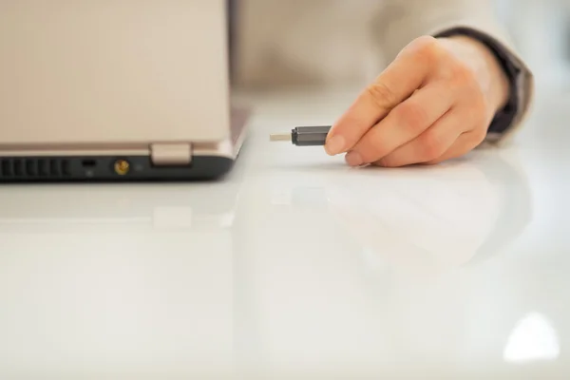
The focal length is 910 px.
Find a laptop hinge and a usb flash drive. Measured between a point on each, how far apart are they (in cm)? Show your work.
Laptop hinge: at (171, 154), depth: about 51.1 cm
Usb flash drive: at (304, 136), depth: about 56.6 cm
Difference across the image: about 7.7 cm
Depth difference = 56.6 - 51.1 = 5.5 cm
Straight-line distance = sqrt(difference across the image^2 + depth difference^2) = sqrt(7.7^2 + 5.5^2) = 9.5 cm
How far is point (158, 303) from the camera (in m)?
0.382
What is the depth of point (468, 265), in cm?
41.0
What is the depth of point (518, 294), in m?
0.387
